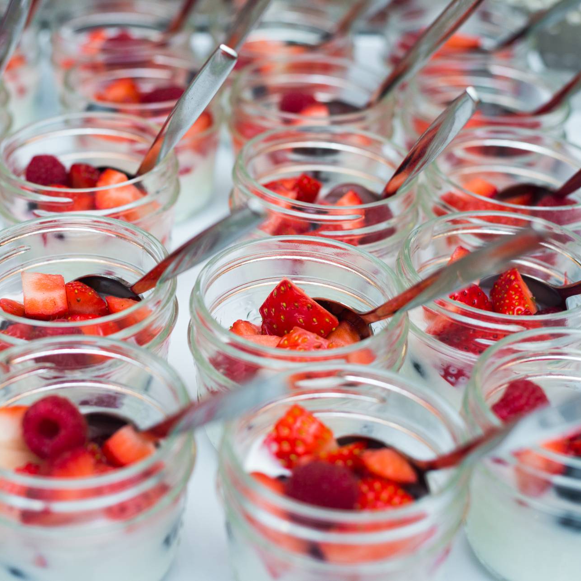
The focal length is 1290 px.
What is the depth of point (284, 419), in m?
0.412
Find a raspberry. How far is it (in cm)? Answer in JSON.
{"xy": [323, 485], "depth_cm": 38.5}
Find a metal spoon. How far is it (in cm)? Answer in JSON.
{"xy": [442, 280], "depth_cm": 43.9}
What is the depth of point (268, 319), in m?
0.474
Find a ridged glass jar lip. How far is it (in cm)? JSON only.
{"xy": [341, 514], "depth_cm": 36.8}
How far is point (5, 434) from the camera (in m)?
0.415
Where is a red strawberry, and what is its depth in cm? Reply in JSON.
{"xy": [294, 312], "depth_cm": 46.4}
